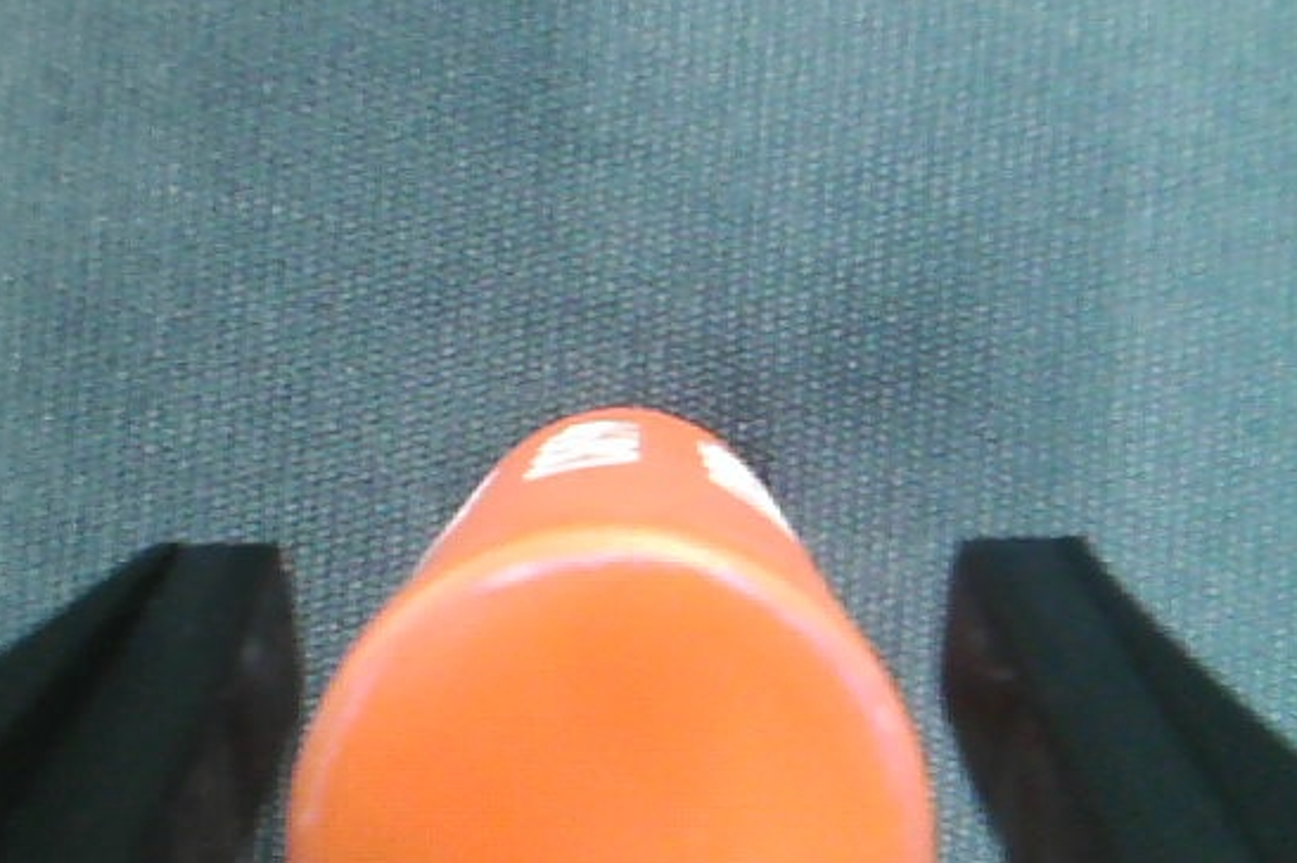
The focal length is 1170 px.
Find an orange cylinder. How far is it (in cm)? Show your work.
Location: (615, 695)
Opposite edges: (347, 655), (873, 655)
Size in the image = 873 − 347 = 526 px
Real size ≈ 3.9 cm
Depth = focal length × real size / size in the image = 1170 × 3.9 / 526 = 8.7 cm
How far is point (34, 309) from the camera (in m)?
0.163
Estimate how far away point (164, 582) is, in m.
0.098
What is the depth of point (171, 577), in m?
0.098
